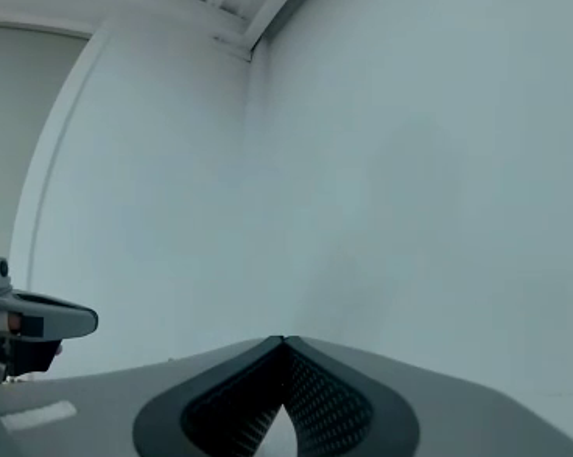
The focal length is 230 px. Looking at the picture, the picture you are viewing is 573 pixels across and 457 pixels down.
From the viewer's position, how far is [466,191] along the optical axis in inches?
16.19

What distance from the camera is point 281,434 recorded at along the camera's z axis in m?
0.765

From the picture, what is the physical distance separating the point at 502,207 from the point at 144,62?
5.323 feet

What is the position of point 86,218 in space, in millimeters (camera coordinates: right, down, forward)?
(-842, -41, 823)

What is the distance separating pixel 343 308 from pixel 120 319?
0.890 m

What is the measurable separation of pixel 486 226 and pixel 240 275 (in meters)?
1.045

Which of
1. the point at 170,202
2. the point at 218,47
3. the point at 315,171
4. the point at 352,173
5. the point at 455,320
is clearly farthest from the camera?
the point at 218,47

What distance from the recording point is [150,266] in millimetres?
946

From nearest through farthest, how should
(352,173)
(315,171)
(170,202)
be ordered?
(352,173)
(315,171)
(170,202)

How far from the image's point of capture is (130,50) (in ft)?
3.213

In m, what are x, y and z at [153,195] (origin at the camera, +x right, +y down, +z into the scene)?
(-0.610, -0.152, 0.995)

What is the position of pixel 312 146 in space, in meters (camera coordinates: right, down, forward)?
(0.095, -0.307, 0.850)

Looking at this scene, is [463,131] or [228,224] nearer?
[463,131]

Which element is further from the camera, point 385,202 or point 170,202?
point 170,202

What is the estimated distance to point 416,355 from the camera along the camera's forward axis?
0.447 meters

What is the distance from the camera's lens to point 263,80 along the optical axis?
51.46 inches

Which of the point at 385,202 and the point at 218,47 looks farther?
the point at 218,47

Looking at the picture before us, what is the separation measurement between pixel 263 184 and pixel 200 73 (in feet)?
2.693

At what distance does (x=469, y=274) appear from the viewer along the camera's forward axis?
0.389m

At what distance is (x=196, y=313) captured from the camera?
1023 millimetres

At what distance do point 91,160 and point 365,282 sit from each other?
1.192m

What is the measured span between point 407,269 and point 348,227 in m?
0.216

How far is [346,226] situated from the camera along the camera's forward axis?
26.57 inches
